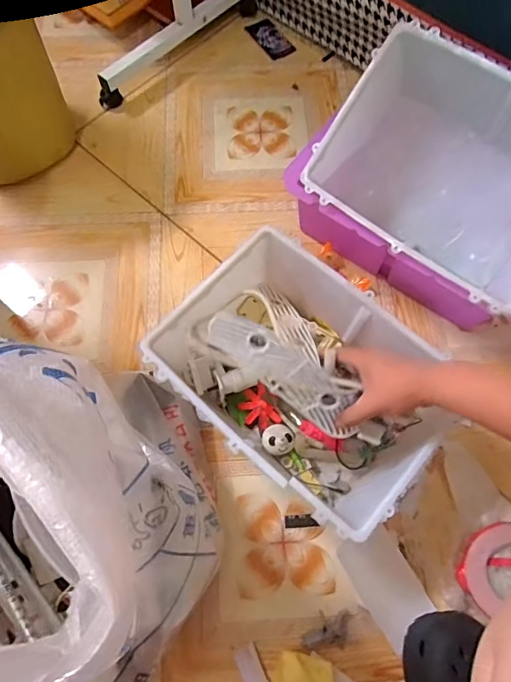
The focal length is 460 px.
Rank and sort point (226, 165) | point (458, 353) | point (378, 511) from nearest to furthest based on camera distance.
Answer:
point (378, 511)
point (458, 353)
point (226, 165)

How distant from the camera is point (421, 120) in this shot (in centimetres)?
67.9

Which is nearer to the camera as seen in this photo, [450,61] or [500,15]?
[450,61]

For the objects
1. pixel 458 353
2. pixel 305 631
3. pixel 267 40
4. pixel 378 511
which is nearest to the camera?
pixel 378 511

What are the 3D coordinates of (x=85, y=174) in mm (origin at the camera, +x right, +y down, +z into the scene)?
(-301, -295, 814)

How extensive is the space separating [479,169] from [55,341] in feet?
2.281

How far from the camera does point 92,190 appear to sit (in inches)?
31.60

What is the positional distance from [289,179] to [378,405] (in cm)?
35.8

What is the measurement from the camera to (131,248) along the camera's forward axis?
76.7 centimetres

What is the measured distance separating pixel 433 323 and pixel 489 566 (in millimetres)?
345

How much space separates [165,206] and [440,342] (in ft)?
1.665

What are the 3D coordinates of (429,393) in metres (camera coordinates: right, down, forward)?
(0.177, 0.054, 0.468)

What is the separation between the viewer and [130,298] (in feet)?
2.428

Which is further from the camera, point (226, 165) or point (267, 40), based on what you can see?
point (267, 40)

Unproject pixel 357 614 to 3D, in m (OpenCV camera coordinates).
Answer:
(0.129, 0.347, 0.584)

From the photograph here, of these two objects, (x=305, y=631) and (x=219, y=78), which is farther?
(x=219, y=78)

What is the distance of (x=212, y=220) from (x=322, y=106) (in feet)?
1.074

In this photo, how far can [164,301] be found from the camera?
737 mm

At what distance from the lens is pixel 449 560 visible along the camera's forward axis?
23.39 inches

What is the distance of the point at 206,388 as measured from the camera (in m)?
0.641

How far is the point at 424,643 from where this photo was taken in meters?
0.546

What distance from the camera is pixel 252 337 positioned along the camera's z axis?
51.0 cm

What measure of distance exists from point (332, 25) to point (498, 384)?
0.794m
